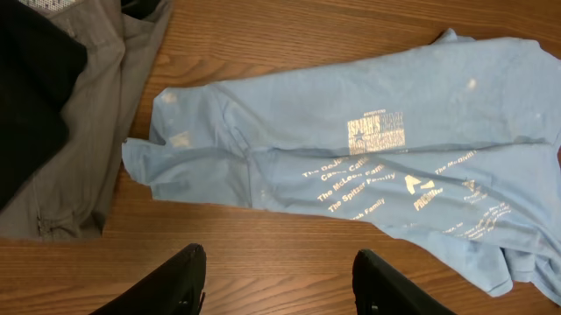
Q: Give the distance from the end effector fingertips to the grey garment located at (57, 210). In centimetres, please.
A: 26.8 centimetres
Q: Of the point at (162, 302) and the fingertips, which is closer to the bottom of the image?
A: the point at (162, 302)
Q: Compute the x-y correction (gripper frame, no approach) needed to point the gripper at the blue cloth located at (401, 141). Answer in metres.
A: right: 0.178 metres; down: 0.090 metres
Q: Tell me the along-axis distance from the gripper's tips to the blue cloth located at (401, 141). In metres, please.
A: 0.317 metres
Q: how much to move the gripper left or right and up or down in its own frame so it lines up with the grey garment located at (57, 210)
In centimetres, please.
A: left: 20.9 centimetres; down: 8.8 centimetres
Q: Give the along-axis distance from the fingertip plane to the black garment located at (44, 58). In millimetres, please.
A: 174 millimetres
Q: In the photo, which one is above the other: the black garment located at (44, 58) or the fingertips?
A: the black garment located at (44, 58)
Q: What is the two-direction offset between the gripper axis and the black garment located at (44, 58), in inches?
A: left: 7.7 inches; up: 1.7 inches
